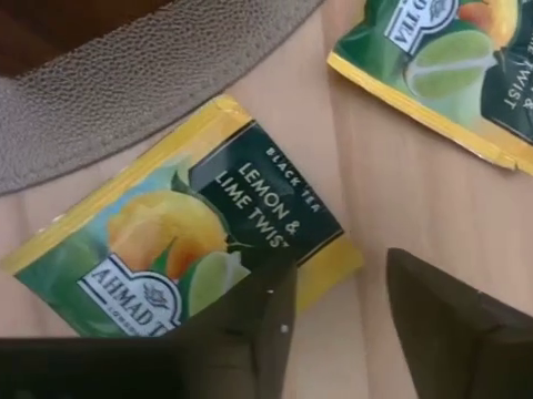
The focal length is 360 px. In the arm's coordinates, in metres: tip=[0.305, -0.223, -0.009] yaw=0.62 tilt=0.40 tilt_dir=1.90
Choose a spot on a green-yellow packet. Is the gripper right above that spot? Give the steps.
Green-yellow packet: at (211, 204)
Going straight down, the gripper lands at: (346, 263)
Offset right in the image ≈ -0.039 m
Offset up in the image ≈ 0.017 m
Image right, in the arm's axes = (cos(yaw), sin(yaw)) = (cos(0.62), sin(0.62)) = (0.814, 0.581)
Image up, in the arm's axes = (-sin(yaw), cos(yaw)) = (-0.581, 0.814)
Move = offset right × image right + offset up × image up = -0.039 × (0.814, 0.581) + 0.017 × (-0.581, 0.814) = (-0.042, -0.009) m
New position = tip + move = (0.305, -0.223) + (-0.042, -0.009) = (0.263, -0.232) m
Distance to move = √((-0.042)² + (-0.009)²) = 0.043 m
Lined up (within 0.02 m)? 0.043 ≥ 0.02, so no
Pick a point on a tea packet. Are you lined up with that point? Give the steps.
Tea packet: at (468, 61)
Going straight down, the gripper lands at: (346, 263)
Offset right in the image ≈ 0.037 m
Offset up in the image ≈ 0.062 m
Image right, in the arm's axes = (cos(yaw), sin(yaw)) = (cos(0.62), sin(0.62)) = (0.814, 0.581)
Image up, in the arm's axes = (-sin(yaw), cos(yaw)) = (-0.581, 0.814)
Move = offset right × image right + offset up × image up = 0.037 × (0.814, 0.581) + 0.062 × (-0.581, 0.814) = (-0.006, 0.072) m
New position = tip + move = (0.305, -0.223) + (-0.006, 0.072) = (0.299, -0.151) m
Distance to move = √((-0.006)² + 0.072²) = 0.072 m
Lined up (within 0.02 m)? 0.072 ≥ 0.02, so no
